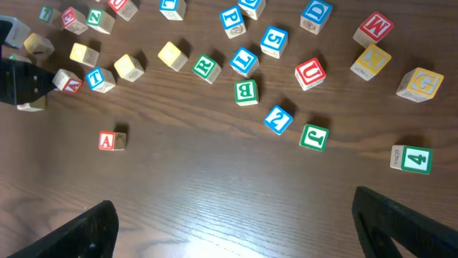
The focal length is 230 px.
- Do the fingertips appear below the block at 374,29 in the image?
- yes
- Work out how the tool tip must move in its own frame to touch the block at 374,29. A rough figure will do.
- right by 19 centimetres, up by 6 centimetres, forward by 25 centimetres
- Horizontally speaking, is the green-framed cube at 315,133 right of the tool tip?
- yes
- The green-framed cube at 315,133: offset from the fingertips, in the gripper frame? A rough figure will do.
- right by 11 centimetres, down by 6 centimetres, forward by 20 centimetres
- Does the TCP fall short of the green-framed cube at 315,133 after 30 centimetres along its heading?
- no
